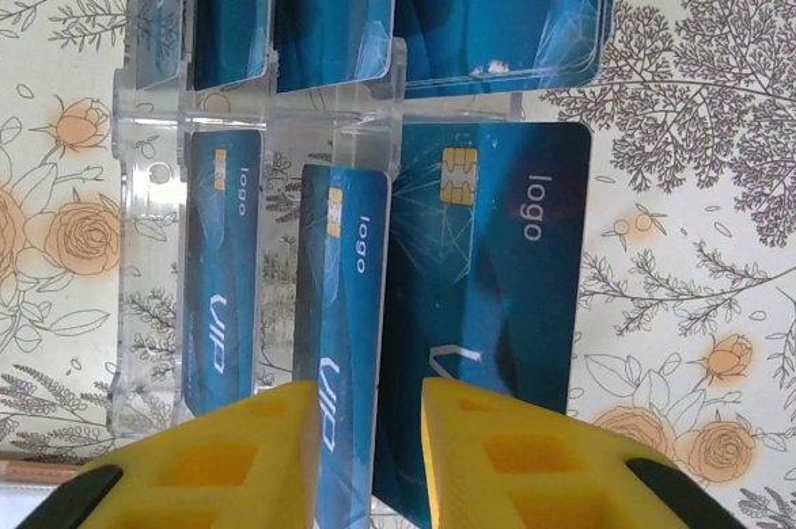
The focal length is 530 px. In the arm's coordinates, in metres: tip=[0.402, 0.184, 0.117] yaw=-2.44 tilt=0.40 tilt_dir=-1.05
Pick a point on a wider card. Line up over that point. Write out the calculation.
Wider card: at (491, 271)
Spot straight below the gripper: (365, 375)
Gap right in the image ≈ 0.022 m
Gap up in the image ≈ 0.022 m
Image right, in the arm's axes = (cos(yaw), sin(yaw)) = (cos(-2.44), sin(-2.44)) = (-0.764, -0.645)
Image up, in the arm's axes = (-sin(yaw), cos(yaw)) = (0.645, -0.764)
Move = gap right * image right + gap up * image up = 0.022 * (-0.764, -0.645) + 0.022 * (0.645, -0.764) = (-0.003, -0.031) m
New position = tip + move = (0.402, 0.184) + (-0.003, -0.031) = (0.399, 0.153) m
Length of the move = sqrt((-0.003)^2 + (-0.031)^2) = 0.031 m
Already lined up (within 0.02 m)? 0.031 >= 0.02, so no
